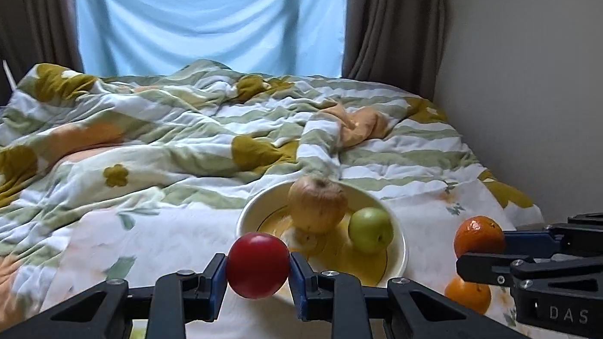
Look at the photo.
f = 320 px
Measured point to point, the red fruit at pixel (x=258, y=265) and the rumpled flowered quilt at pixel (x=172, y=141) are 29.9 inches apart.
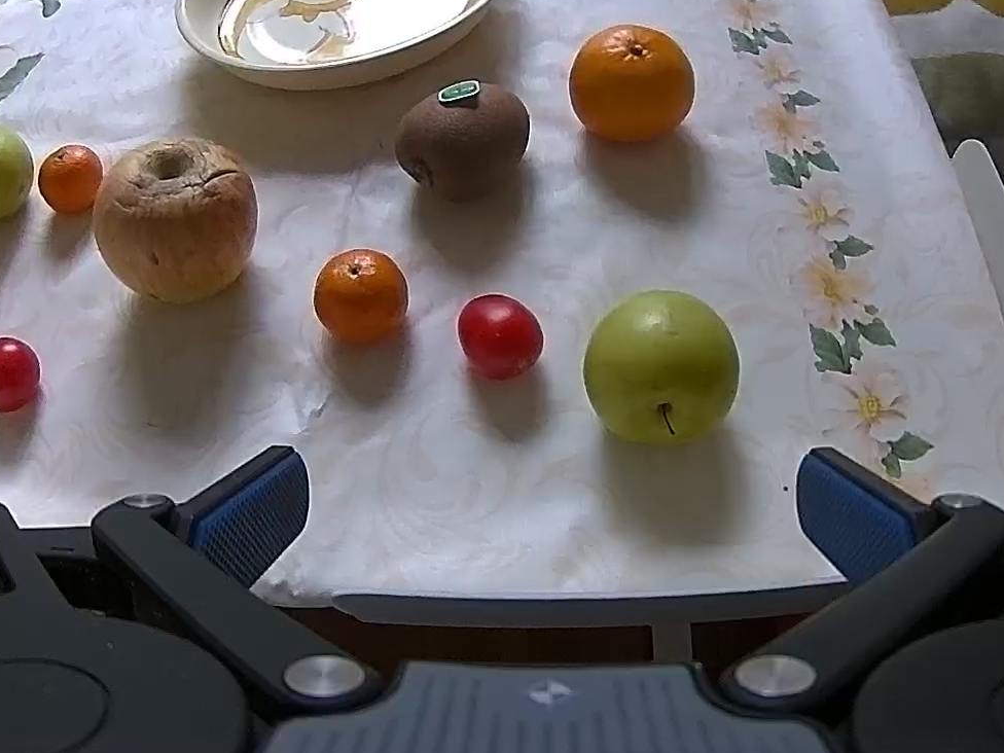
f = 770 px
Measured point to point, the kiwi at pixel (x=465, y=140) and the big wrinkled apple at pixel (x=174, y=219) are 4.7 inches apart.
